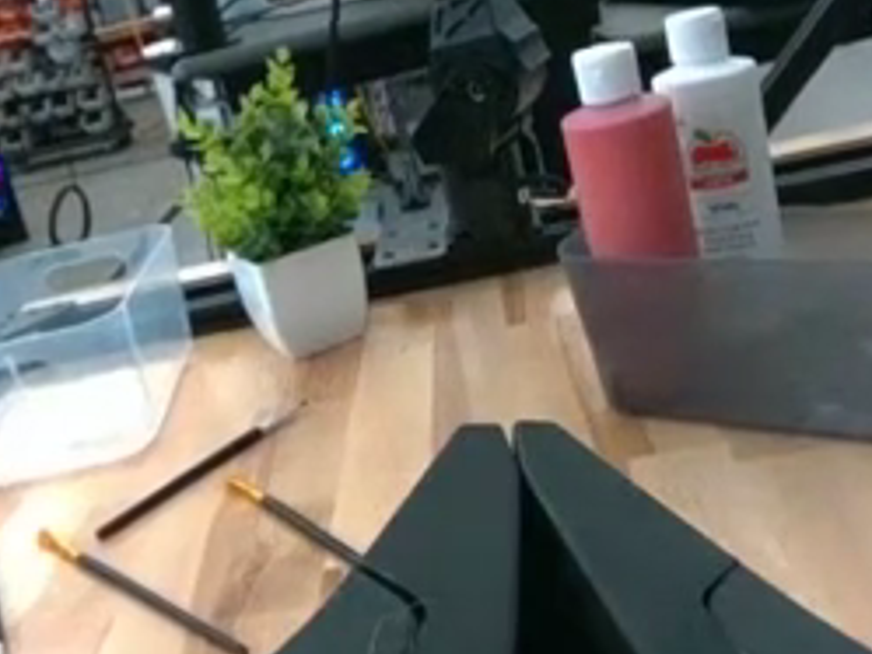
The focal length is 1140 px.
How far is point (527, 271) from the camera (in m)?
0.756
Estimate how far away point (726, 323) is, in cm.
47.4
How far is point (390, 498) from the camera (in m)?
0.509
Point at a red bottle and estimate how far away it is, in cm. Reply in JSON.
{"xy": [625, 155], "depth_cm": 50.2}
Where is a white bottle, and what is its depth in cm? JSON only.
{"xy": [712, 85], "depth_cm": 52.9}
